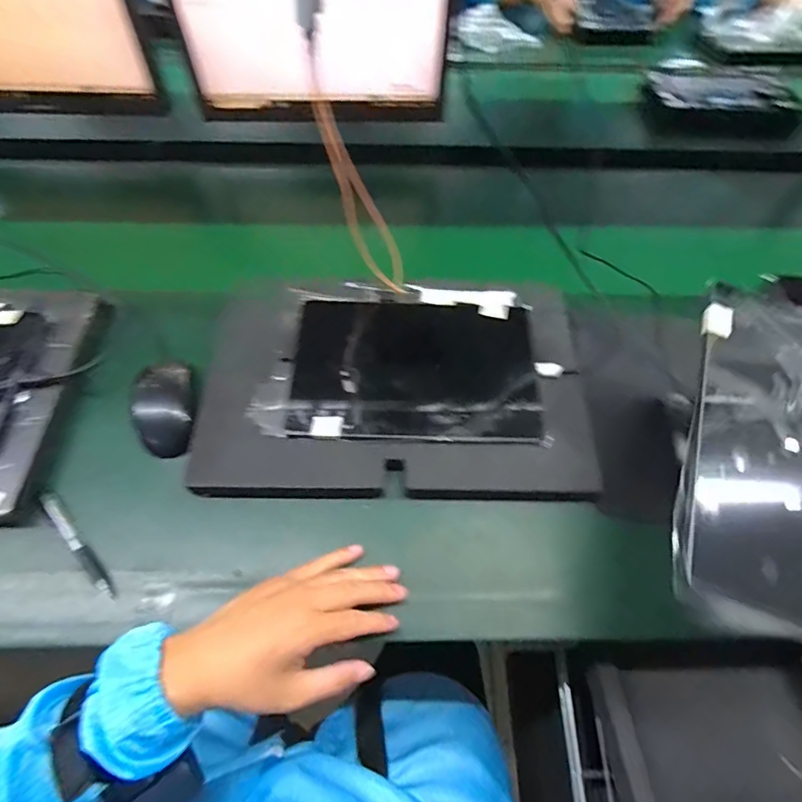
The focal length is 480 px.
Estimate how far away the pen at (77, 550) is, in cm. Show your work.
Edge pixels: (44, 493), (113, 598)
True size across the view: about 11.0 cm
Size in the image = sqrt((113 - 44)^2 + (598 - 493)^2) = 126 px
Distance = focal length * true size / size in the image = 480 * 11.0 / 126 = 41.9 cm
